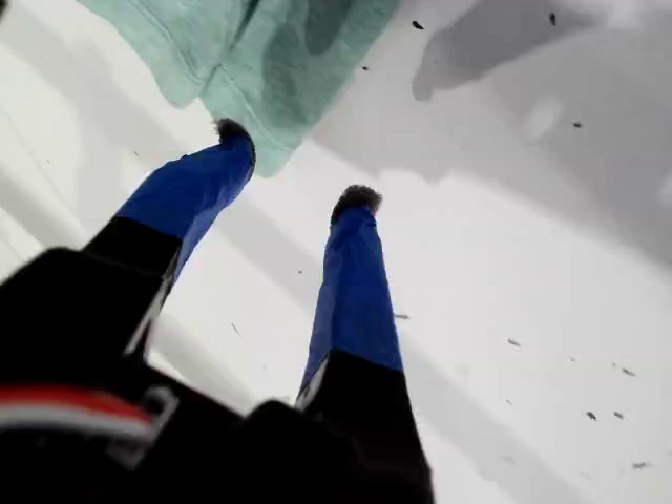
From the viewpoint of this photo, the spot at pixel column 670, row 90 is 12.6 centimetres away.
